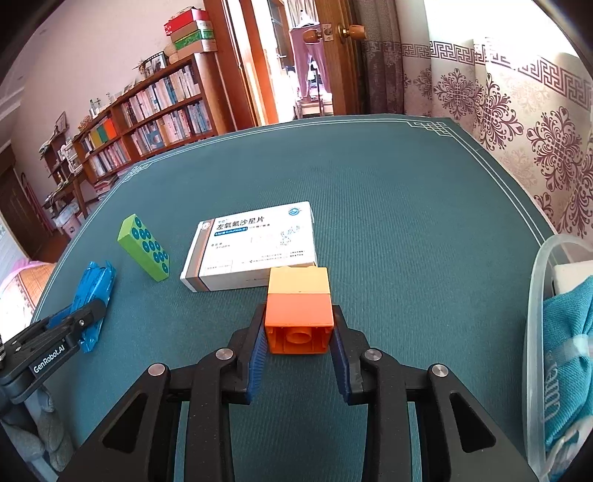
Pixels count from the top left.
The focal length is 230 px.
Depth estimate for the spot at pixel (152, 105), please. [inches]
41.1 inches
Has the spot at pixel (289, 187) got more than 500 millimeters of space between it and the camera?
nope
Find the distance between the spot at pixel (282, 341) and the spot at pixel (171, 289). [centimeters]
12.0 centimeters
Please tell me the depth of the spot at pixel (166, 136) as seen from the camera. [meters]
1.212 meters
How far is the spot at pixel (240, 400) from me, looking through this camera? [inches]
2.5 inches
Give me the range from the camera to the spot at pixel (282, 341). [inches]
4.3 inches
